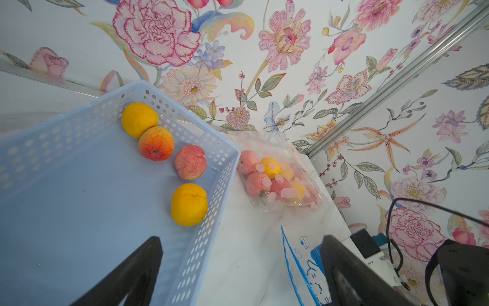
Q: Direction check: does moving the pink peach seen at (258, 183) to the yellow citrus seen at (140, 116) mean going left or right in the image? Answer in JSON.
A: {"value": "left"}
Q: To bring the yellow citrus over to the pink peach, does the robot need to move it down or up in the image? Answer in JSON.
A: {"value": "down"}
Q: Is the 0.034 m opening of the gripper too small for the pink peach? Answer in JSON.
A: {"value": true}
